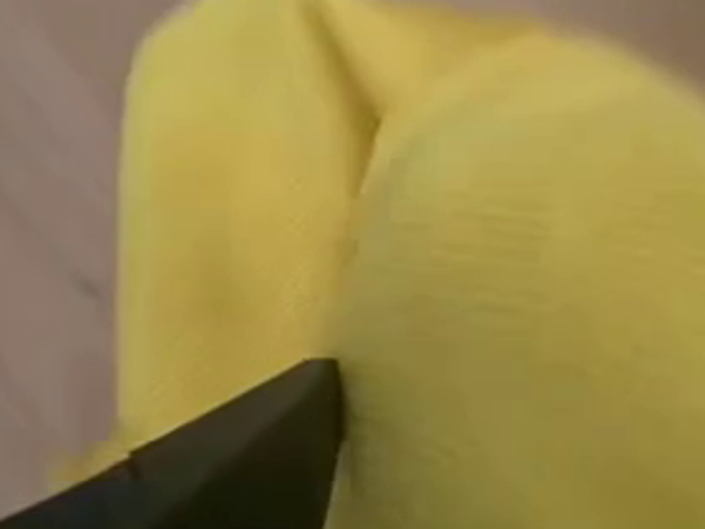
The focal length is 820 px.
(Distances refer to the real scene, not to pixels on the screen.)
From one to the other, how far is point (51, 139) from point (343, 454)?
0.114 m

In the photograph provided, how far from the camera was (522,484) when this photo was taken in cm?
9.7

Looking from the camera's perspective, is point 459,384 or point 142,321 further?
point 142,321

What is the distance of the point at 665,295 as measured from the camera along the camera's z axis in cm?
9.1

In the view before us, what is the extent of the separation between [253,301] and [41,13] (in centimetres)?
8.6

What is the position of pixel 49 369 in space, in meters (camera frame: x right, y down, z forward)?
(-0.060, 0.021, 0.179)

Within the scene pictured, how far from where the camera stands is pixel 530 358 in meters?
0.096

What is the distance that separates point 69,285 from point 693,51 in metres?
0.147

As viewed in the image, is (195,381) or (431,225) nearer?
(431,225)

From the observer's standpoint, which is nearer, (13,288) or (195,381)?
(195,381)

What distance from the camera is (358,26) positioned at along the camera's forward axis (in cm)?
16.6

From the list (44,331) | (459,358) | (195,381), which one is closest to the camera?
(459,358)

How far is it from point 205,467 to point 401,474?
35mm

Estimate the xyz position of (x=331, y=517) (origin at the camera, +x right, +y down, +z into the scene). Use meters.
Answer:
(-0.002, 0.034, 0.112)

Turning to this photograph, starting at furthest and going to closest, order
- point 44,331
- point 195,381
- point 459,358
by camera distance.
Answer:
point 44,331 > point 195,381 > point 459,358

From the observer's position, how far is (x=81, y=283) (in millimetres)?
182

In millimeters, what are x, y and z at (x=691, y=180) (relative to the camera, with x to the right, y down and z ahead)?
(42, -10, 94)

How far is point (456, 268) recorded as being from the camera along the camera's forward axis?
100 millimetres

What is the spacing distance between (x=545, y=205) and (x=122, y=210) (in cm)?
10.2

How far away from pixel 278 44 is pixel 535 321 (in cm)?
9.7

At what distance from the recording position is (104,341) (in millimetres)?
179

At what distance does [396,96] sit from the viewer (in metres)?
0.159

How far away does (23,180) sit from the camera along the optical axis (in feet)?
0.617
